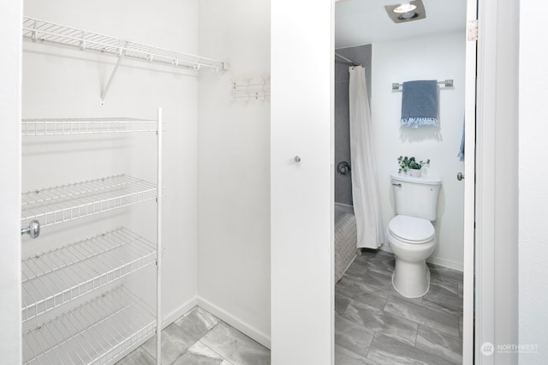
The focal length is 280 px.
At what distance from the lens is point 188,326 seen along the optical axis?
1.99 metres

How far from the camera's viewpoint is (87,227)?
1.54m

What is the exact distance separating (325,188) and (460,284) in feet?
6.16

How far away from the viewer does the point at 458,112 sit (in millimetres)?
2451

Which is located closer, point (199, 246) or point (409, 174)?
point (199, 246)

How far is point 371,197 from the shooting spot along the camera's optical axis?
262 cm

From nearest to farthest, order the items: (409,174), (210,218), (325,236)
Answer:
1. (325,236)
2. (210,218)
3. (409,174)

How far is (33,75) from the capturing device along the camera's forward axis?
1.28 metres

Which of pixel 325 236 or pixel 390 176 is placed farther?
pixel 390 176

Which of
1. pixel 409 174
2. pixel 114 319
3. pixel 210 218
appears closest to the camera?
pixel 114 319

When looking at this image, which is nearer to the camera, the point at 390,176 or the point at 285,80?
the point at 285,80

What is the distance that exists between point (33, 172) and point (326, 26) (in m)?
1.53

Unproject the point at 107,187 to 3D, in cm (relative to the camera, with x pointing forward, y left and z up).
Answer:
(158, 94, -3)

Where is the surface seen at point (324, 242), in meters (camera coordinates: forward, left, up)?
(1.36, -0.25, -0.29)

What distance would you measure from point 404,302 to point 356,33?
2.25 metres

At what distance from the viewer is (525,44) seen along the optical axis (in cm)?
92

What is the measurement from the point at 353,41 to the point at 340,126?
784mm

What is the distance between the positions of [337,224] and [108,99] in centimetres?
191

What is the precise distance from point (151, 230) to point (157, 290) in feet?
2.02

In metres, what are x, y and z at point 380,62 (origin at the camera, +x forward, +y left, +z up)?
(2.67, -1.01, 1.14)

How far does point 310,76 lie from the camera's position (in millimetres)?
1352

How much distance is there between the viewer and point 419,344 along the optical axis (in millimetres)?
1751

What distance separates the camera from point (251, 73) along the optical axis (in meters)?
1.78
